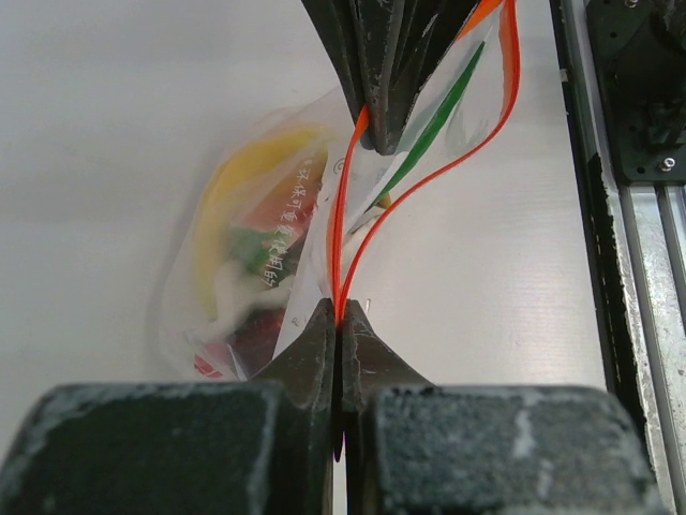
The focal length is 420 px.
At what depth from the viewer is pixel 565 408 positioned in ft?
0.108

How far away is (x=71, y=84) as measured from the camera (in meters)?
0.430

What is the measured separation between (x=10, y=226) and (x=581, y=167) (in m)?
0.522

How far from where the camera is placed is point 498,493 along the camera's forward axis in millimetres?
29

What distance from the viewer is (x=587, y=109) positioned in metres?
0.374

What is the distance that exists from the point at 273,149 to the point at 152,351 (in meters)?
0.191

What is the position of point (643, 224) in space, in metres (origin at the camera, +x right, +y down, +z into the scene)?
(0.244, -0.028, 0.339)

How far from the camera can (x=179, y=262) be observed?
14.20 inches

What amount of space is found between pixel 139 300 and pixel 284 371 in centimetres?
31.5

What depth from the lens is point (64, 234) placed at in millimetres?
378

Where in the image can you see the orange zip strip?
[337, 231]

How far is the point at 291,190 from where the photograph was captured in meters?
0.277

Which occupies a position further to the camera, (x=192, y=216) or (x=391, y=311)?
(x=192, y=216)

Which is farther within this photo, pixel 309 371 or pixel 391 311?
pixel 391 311

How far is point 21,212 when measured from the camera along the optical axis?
1.273ft

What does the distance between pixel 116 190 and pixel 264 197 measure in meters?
0.191

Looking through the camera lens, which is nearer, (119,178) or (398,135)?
(398,135)

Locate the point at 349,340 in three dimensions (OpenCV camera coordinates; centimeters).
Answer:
(0.1, 2.0, 10.3)
